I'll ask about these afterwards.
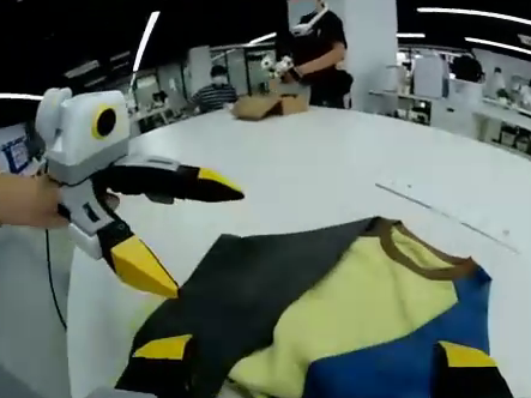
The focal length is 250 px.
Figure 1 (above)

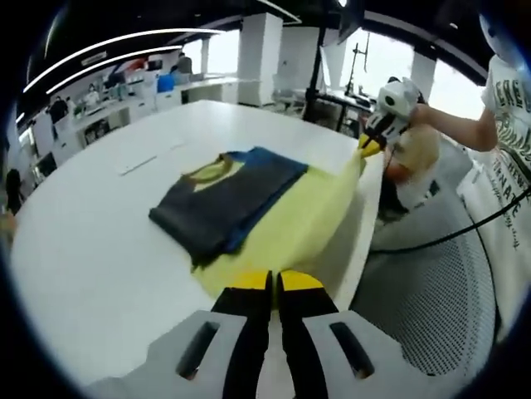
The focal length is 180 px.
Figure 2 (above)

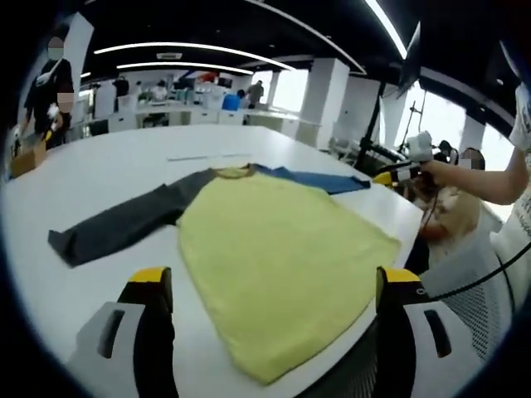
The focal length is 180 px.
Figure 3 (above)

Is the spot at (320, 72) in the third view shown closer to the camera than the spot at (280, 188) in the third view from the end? No
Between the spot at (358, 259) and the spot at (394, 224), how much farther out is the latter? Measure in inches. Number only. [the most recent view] 4.8
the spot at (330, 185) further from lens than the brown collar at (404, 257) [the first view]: Yes
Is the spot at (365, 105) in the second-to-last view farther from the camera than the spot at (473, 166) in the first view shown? Yes
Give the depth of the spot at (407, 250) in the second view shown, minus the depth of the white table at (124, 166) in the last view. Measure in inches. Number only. -7.0
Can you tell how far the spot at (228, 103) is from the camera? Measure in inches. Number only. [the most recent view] 93.1
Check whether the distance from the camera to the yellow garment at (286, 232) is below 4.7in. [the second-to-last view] No
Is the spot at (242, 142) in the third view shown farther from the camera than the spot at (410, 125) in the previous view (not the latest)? Yes
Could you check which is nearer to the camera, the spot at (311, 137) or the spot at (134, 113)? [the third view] spot at (134, 113)
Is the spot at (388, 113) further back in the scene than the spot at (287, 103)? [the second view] No
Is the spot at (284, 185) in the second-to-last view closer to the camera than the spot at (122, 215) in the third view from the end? Yes
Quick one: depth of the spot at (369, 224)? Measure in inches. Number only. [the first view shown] 13.0
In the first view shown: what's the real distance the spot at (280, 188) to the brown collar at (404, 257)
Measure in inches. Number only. 10.6
